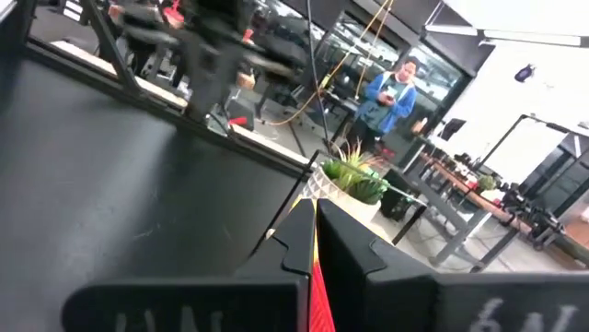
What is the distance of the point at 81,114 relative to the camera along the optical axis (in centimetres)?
51.5

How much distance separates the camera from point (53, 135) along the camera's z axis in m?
0.43

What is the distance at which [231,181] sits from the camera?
23.44 inches

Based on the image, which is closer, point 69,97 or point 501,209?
point 69,97

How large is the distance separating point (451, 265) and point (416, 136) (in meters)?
1.85

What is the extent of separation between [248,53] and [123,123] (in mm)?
382

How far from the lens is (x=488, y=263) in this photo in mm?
3188

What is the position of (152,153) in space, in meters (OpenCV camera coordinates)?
(-0.249, -0.022, 0.530)

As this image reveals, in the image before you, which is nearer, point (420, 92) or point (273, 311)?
point (273, 311)

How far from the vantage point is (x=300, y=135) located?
4.08 m

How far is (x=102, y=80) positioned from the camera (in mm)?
628

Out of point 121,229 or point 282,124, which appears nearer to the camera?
point 121,229

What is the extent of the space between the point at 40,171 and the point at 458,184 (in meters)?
3.46

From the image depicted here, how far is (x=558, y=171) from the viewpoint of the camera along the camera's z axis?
373.1 cm

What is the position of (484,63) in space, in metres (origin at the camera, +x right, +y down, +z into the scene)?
(2.915, -1.566, 4.559)

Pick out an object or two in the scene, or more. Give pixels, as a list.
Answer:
- person [391, 92]

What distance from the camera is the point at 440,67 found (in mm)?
4626

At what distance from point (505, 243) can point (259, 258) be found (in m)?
3.78
